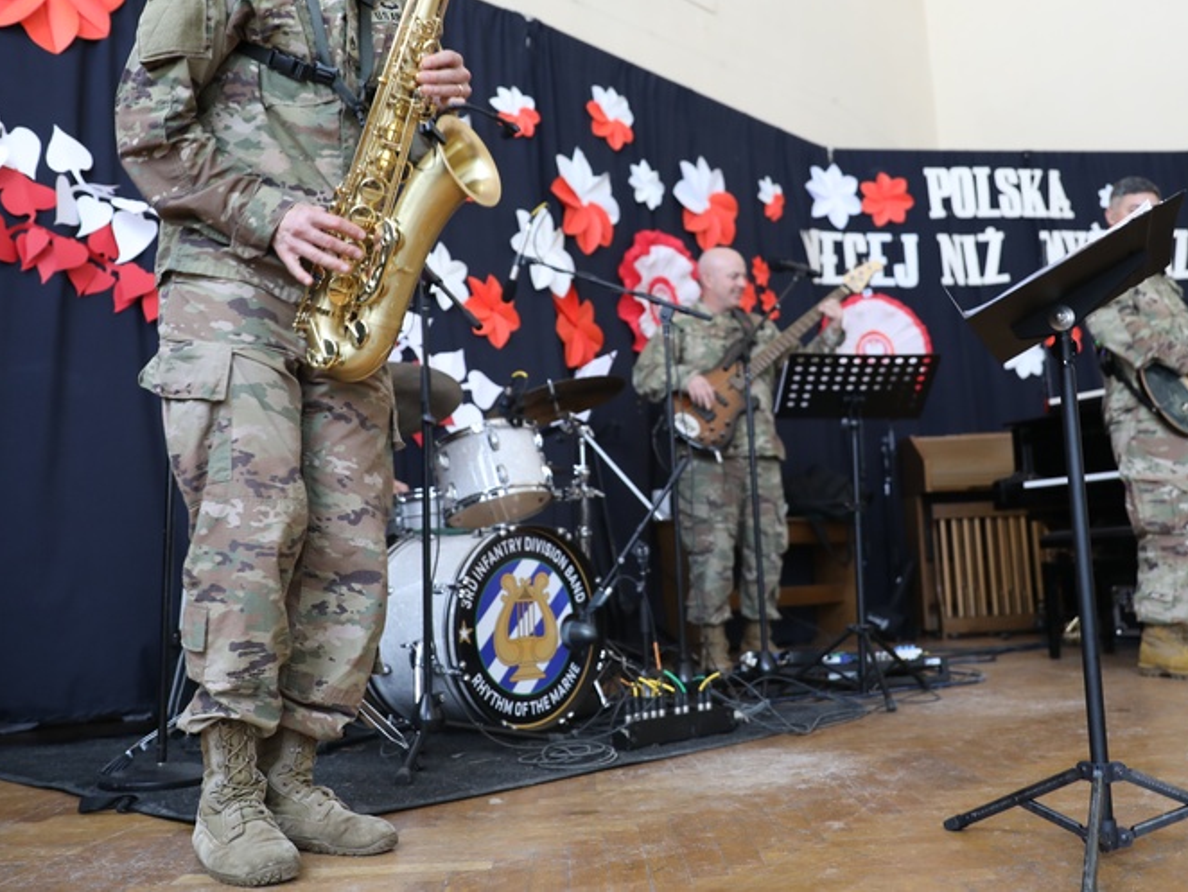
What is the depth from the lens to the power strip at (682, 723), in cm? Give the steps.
Opposite edges: (611, 735), (737, 720)
Physical span across the view ≈ 37.3 cm
Span in the image = √((737 - 611)² + (735 - 720)²) = 127 px
Focal length ≈ 1250 px
Distance from the camera = focal length × physical span / span in the image = 1250 × 37.3 / 127 = 367.1 cm
